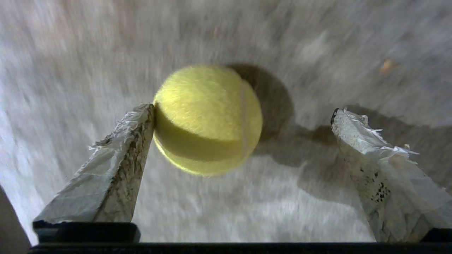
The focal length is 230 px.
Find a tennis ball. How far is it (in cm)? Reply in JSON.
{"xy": [208, 120], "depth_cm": 11.5}
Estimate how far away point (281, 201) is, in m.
0.18
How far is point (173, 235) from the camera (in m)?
0.25
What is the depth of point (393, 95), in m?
0.12
